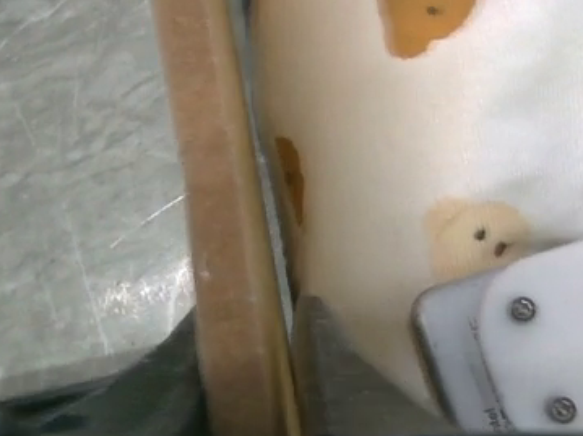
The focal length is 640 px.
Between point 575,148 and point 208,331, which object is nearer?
point 208,331

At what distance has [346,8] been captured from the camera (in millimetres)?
205

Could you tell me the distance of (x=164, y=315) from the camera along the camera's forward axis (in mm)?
351

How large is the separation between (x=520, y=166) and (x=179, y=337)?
4.41 inches

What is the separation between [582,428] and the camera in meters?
0.118

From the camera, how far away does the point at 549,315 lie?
0.124 m

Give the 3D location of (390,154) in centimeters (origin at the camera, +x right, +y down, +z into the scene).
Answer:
(2.9, -1.8, 18.4)

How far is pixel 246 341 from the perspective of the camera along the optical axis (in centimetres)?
8.6

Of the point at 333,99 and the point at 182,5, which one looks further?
the point at 333,99

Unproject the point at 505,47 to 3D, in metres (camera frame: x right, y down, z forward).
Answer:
(0.061, -0.049, 0.182)

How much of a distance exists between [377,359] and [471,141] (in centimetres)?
6.6

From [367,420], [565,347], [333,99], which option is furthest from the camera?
[333,99]

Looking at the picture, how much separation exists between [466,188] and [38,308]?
0.267m

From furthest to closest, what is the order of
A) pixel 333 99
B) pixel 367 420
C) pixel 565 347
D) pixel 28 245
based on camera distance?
pixel 28 245 > pixel 333 99 > pixel 565 347 > pixel 367 420

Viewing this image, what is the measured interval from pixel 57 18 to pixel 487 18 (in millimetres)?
281

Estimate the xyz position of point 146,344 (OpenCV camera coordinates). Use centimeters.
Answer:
(-7.9, 7.0, 34.9)

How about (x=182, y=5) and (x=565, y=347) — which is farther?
(x=565, y=347)

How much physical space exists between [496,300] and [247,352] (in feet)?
0.201

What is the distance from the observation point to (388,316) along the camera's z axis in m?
0.172

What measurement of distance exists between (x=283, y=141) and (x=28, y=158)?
216mm

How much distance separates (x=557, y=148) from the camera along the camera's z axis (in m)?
0.176

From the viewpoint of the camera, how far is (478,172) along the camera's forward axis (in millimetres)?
177

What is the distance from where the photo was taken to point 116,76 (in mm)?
370
